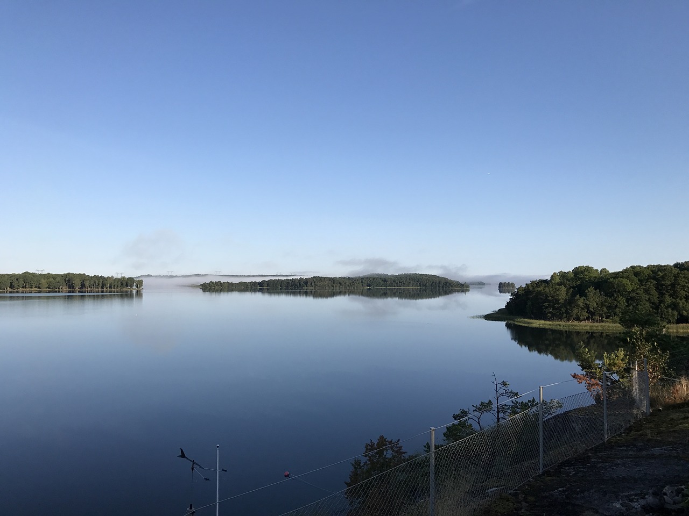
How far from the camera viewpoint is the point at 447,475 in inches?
419

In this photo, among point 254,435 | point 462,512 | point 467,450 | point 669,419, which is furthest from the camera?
point 254,435

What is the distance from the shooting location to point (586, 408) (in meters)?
12.6

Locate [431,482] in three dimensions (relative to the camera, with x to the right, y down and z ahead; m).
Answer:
(1.21, 3.13, 5.93)

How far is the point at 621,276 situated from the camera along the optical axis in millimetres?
76875

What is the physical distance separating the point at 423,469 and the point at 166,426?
599 inches

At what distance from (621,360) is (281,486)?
42.8 feet

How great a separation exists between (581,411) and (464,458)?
13.0 ft

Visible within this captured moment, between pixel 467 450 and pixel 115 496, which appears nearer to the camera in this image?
pixel 467 450

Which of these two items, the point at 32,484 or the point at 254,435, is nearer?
the point at 32,484

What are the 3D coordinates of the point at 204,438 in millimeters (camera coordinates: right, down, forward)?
(-6299, 8113, 19156)

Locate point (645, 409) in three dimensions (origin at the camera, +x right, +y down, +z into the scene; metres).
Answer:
(7.53, 3.81, 10.69)

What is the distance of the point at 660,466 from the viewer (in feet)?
23.6

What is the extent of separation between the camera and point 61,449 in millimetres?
18188

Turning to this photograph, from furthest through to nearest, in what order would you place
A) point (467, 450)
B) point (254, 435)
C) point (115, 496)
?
point (254, 435) > point (115, 496) > point (467, 450)

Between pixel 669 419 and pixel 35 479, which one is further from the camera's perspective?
pixel 35 479

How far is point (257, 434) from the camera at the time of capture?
19859mm

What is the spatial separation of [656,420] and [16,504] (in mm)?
18763

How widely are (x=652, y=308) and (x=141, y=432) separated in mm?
72072

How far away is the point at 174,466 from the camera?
16516 mm

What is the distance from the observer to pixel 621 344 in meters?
16.9

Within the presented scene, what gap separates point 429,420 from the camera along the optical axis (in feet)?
70.2

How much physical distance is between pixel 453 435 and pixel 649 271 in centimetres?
8062
